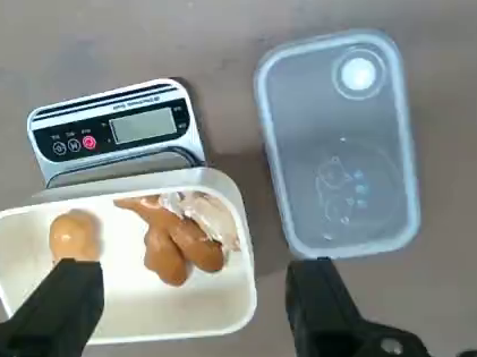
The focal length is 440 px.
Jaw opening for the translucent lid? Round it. In reality, the translucent lid is 12 centimetres wide.
